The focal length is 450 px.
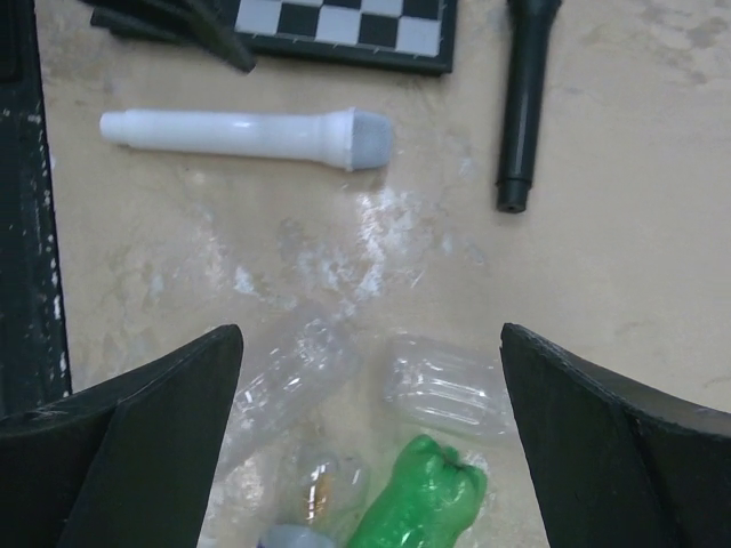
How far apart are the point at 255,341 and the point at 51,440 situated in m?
0.292

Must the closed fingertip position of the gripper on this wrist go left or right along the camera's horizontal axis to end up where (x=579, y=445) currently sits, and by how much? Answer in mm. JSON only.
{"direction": "right", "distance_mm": 44}

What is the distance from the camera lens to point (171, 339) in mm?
346

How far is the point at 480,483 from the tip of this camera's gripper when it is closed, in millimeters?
192

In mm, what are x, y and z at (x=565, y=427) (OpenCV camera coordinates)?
(42, 33, 99)

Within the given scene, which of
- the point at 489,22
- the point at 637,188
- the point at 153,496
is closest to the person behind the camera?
the point at 153,496

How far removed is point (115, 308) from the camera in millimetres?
349

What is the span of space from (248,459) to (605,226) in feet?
1.143

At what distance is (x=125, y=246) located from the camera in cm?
36.0

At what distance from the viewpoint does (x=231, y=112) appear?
391 mm

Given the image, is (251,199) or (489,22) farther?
(489,22)

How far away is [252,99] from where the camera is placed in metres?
0.395

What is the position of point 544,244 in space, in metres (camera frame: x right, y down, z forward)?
(0.144, -0.031, 0.379)

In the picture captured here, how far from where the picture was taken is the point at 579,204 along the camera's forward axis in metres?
0.390

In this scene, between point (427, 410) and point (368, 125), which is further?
point (368, 125)

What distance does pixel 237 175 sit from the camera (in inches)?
14.90

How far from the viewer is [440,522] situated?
0.275m

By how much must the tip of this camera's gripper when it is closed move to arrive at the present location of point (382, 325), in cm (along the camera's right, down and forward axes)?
(0.7, 1.8, 20.8)

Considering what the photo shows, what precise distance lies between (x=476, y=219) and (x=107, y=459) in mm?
343

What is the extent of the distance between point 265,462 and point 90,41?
1.300 ft

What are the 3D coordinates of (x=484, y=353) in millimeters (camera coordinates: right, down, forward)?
(87, 57, 356)

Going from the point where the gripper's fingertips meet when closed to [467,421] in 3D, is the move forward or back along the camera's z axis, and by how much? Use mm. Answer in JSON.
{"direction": "forward", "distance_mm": 154}

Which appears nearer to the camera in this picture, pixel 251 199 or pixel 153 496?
pixel 153 496

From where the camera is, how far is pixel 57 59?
392mm

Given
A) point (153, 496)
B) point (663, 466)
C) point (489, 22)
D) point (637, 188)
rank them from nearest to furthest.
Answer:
point (663, 466)
point (153, 496)
point (637, 188)
point (489, 22)

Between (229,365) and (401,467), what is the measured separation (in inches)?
7.77

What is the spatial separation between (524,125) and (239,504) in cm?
36.9
